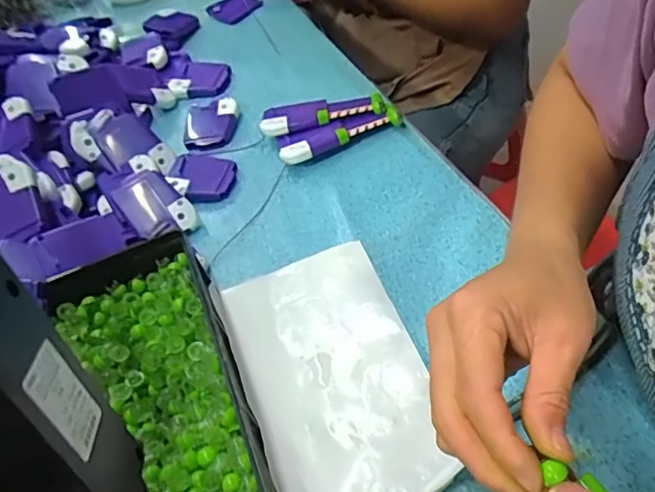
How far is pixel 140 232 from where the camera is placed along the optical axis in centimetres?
49.3

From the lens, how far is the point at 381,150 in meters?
0.51

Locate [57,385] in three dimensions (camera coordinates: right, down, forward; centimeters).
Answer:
(-9.7, 5.2, 19.7)

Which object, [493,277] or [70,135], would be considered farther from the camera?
[70,135]

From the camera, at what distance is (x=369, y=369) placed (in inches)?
13.90

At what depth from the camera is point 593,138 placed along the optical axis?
335mm

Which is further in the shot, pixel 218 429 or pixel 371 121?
pixel 371 121

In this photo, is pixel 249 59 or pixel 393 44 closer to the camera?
pixel 249 59

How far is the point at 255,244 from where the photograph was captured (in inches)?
18.44

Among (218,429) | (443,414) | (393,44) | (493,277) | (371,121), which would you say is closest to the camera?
(443,414)

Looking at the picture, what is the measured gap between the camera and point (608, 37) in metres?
0.31

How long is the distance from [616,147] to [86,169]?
1.544ft

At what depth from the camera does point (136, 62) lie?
0.67 m

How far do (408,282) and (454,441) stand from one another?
20.4cm

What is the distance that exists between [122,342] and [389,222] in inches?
8.99

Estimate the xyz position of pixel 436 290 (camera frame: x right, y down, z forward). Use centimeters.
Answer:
(8.5, 3.5, 39.3)

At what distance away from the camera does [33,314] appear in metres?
0.20

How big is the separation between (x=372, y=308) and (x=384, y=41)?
60.0 cm

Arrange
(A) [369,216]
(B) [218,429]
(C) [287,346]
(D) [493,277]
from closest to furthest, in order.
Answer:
(D) [493,277] < (B) [218,429] < (C) [287,346] < (A) [369,216]

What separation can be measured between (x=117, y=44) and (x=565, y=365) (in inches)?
27.43

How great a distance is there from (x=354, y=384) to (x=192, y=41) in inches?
20.90

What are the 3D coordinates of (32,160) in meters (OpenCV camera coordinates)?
(-0.259, -0.071, 0.520)

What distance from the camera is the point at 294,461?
0.32 metres
